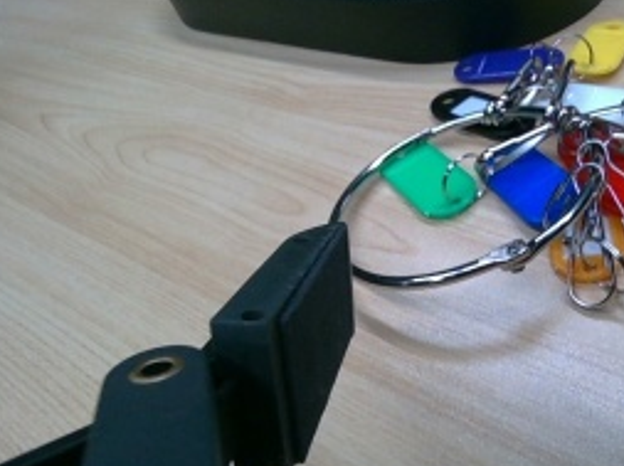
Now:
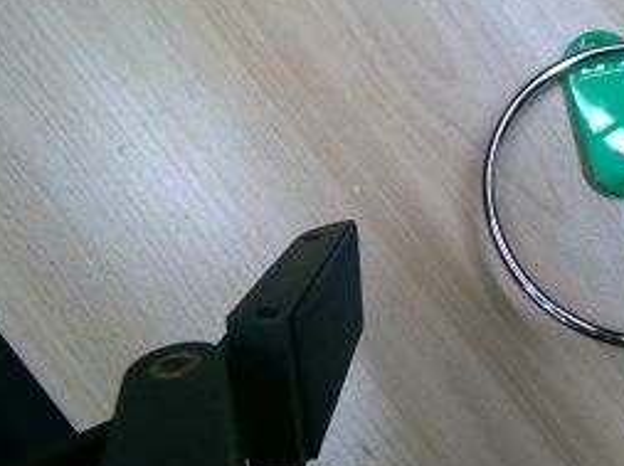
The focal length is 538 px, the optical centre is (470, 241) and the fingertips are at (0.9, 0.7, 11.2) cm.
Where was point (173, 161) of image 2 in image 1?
[86, 346]
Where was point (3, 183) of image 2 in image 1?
out of view
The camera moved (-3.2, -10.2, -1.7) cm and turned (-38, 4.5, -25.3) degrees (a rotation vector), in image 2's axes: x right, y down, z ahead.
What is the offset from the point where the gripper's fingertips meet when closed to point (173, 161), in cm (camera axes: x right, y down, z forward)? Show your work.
Match in image 1: (86, 346)
Lens distortion: small
Corrected for the turn = (86, 346) rotated by (38, -4.5, 25.3) degrees = (-2, -288)
Shift in y = -288 - 161 = -449 px
Pixels from centre = -288 - 241 = -529 px
Depth = (focal length · move down - pixels from centre · move ahead) / shift = (538 · (-10.2) - (-529) · (-1.7)) / (-449) = (-5487.6 - 899.3) / (-449) = -6386.9 / (-449) = 14.2 cm
Right of the camera = (x - centre x) · depth / focal length = (173 - 470) · 14.2 / 538 = -7.8 cm
Down from the camera = (y - centre y) · depth / focal length = (161 - 241) · 14.2 / 538 = -2.1 cm
Offset = (right, down, depth) - fingertips = (-7.8, -2.1, 14.2) - (0.9, 0.7, 11.2) = (-8.7, -2.8, 3.0) cm
Between the fingers? no
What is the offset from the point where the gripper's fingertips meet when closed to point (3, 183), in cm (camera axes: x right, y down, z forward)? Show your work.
Match in image 1: out of view, so can't triangulate
Depth ≈ 14.1 cm
Right of the camera ≈ -12.4 cm
Down from the camera ≈ -1.5 cm
Offset = (right, down, depth) - fingertips = (-12.4, -1.5, 14.1) - (0.9, 0.7, 11.2) = (-13.3, -2.2, 2.9) cm
Between the fingers? no
